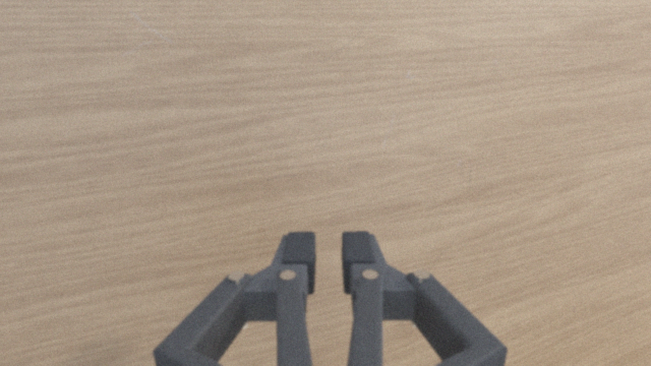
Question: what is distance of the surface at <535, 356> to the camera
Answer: about 249 mm

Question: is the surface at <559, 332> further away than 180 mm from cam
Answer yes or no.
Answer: yes

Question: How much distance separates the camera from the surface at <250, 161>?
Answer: about 172 mm

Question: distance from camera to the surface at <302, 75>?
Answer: about 176 mm

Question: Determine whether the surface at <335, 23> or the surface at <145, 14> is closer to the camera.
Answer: the surface at <145, 14>

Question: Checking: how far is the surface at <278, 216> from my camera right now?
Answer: about 178 mm

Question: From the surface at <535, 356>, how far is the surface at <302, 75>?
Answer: about 229 mm

